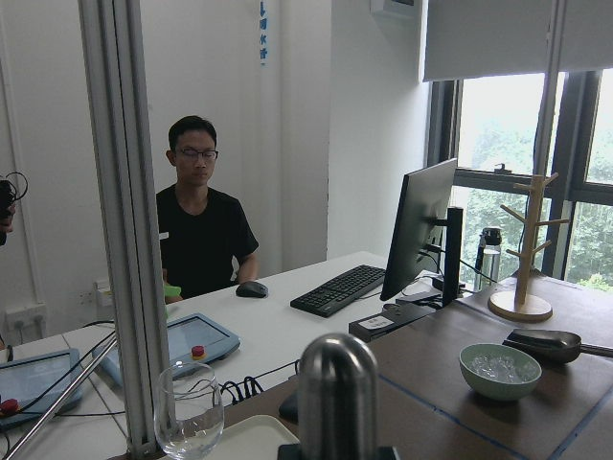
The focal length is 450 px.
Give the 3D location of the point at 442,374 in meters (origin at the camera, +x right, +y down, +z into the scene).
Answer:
(0.257, 0.270, 0.848)

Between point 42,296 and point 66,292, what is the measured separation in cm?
11.5

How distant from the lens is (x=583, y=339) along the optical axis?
0.98m

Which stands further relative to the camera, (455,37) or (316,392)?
(455,37)

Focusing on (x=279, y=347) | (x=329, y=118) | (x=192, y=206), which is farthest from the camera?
(x=329, y=118)

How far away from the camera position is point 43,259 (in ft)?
7.48

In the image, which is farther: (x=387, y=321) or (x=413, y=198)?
(x=387, y=321)

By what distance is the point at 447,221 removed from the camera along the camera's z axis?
48.05 inches

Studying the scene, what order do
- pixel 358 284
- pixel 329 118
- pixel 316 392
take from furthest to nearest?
pixel 329 118 → pixel 358 284 → pixel 316 392

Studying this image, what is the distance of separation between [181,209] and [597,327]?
4.667 feet

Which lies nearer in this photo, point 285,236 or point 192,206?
point 192,206

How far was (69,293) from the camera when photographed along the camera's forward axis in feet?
7.87

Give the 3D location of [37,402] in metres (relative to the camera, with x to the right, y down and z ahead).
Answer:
(-0.535, 0.339, 0.881)

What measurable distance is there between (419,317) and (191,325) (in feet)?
2.00

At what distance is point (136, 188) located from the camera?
548 mm

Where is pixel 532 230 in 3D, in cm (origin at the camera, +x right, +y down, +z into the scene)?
(54.5, -0.5, 107.8)

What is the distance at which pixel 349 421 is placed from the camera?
12.9 centimetres

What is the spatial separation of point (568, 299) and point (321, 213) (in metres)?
1.51

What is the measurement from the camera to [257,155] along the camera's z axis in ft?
9.12

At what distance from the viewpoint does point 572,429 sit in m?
0.69

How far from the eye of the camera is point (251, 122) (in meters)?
2.75

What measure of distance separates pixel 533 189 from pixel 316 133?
154.6 centimetres

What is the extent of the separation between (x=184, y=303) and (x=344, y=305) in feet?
1.66
